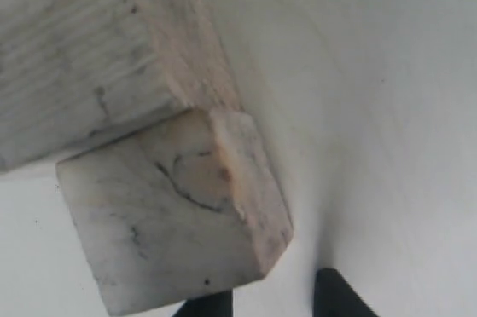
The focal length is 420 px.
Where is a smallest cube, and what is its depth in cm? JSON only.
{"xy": [175, 226], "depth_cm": 8.6}
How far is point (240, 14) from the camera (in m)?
0.124
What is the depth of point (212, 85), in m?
0.102
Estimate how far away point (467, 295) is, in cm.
11.7
